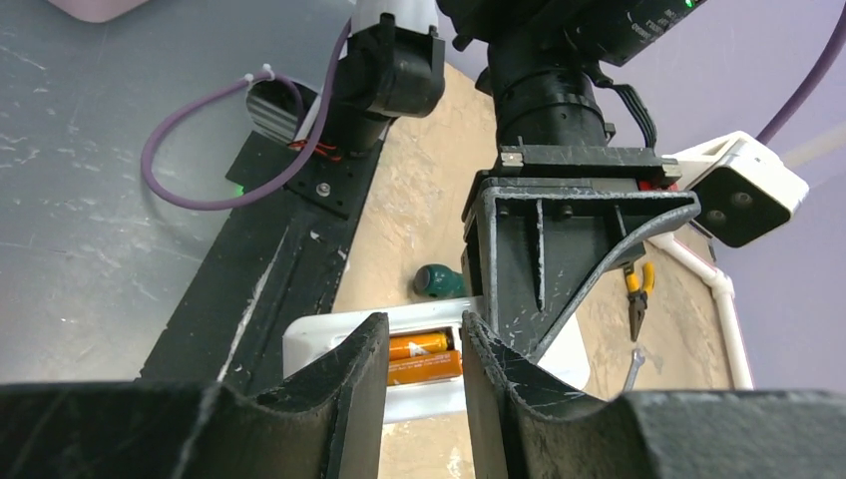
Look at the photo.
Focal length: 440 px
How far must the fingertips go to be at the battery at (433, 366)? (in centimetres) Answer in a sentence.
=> The distance from the fingertips to the battery at (433, 366) is 3.8 cm.
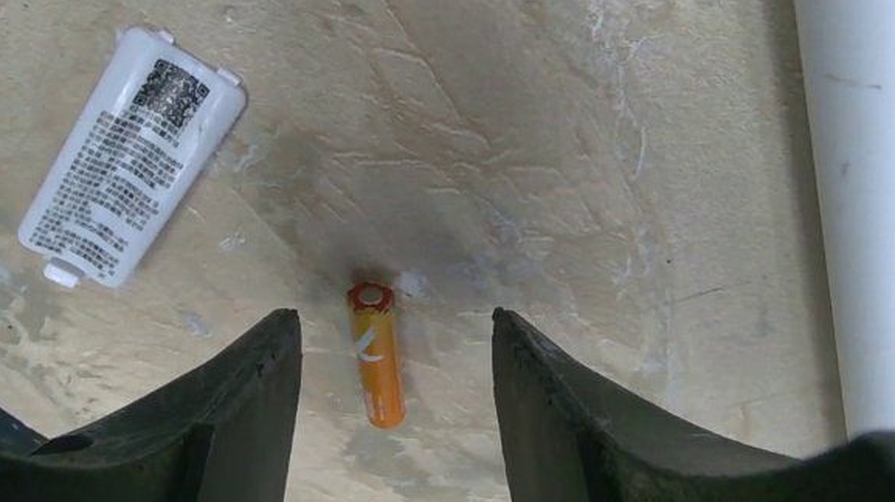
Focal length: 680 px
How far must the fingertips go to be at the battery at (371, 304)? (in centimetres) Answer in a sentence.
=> The distance from the fingertips to the battery at (371, 304) is 0.8 cm.
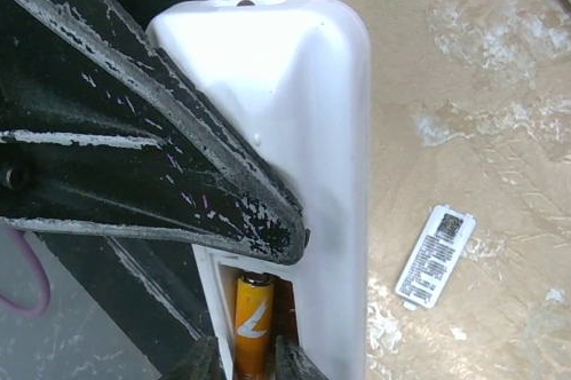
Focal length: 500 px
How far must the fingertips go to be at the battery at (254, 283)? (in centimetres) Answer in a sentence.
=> The distance from the fingertips to the battery at (254, 283) is 2.8 cm.
